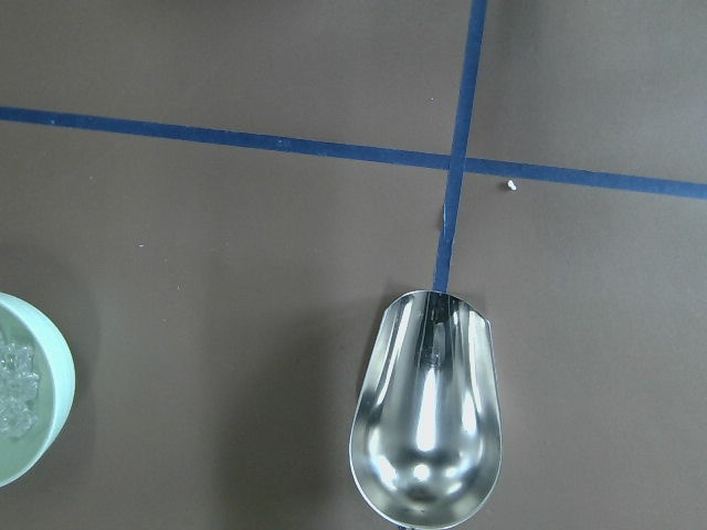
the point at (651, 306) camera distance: 35.1 cm
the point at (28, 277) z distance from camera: 37.3 cm
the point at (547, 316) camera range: 35.5 cm
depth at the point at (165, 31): 35.5 cm
